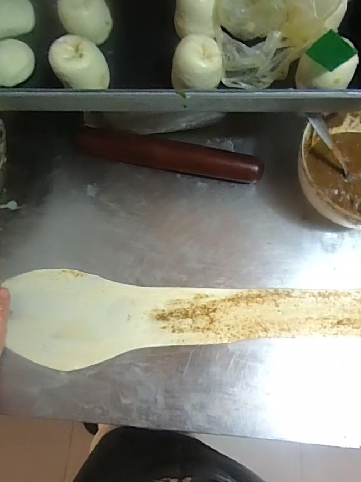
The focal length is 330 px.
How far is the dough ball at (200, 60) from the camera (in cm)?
37.2
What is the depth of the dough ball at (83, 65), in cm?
37.9
